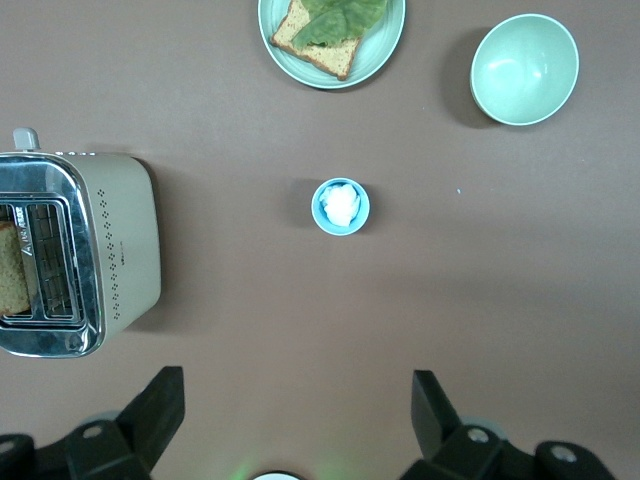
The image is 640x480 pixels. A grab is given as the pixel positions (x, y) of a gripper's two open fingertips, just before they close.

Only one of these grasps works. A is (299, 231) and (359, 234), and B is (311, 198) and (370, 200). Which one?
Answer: B

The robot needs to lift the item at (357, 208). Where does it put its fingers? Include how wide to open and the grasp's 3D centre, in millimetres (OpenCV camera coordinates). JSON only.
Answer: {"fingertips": [[311, 201], [370, 205]], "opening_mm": 90, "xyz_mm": [27, -61, 587]}

